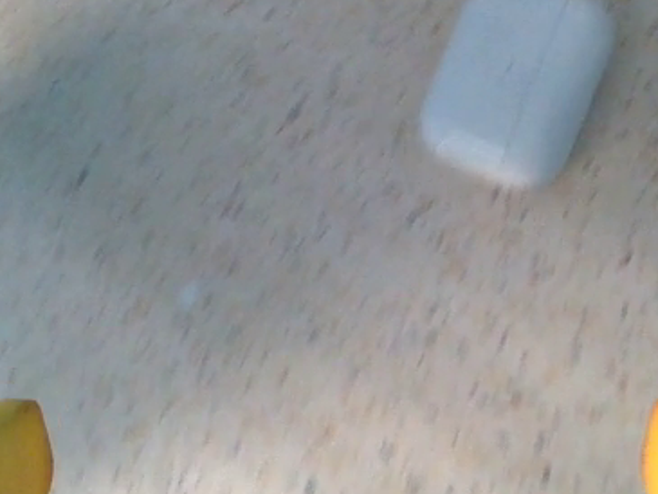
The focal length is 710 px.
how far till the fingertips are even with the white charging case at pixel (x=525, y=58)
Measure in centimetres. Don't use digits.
twelve centimetres

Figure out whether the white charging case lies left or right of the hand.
right

